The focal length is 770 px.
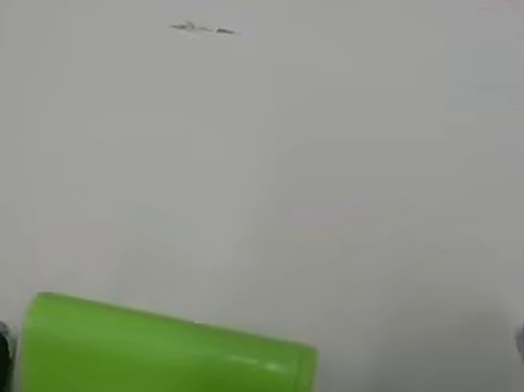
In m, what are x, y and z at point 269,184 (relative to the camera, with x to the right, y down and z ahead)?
(0.001, -0.001, 0.119)

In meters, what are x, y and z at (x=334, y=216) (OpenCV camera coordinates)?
(0.011, 0.003, 0.116)

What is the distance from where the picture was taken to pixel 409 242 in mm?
114

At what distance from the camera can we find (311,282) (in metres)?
0.11

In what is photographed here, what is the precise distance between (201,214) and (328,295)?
0.02 m

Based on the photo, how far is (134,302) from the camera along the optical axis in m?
0.10

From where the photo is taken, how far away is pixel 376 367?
0.328ft

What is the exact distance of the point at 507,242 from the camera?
0.380 ft

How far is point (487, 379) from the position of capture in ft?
0.33

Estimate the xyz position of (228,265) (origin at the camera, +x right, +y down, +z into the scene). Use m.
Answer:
(-0.005, 0.010, 0.109)

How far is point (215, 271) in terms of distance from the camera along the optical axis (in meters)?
0.11

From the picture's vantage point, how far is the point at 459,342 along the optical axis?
0.341 feet

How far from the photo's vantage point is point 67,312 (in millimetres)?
76

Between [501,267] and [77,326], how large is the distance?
6.5cm
